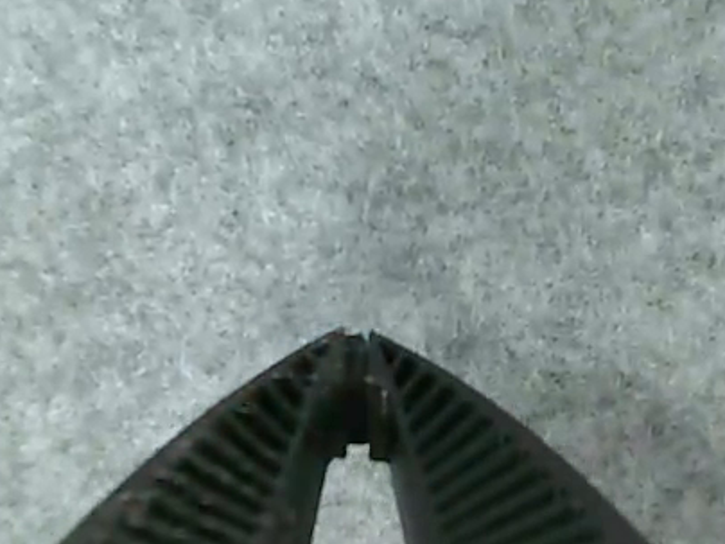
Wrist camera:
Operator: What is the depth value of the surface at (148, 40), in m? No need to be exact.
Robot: Approx. 0.14 m.
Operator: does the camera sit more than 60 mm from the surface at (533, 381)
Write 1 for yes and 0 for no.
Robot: 1
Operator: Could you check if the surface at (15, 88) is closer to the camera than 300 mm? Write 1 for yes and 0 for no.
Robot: 1
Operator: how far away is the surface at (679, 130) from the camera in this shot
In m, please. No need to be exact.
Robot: Approx. 0.14 m.
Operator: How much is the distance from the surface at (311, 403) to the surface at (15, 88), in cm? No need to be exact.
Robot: Approx. 7 cm.
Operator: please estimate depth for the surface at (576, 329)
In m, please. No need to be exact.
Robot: Approx. 0.14 m.
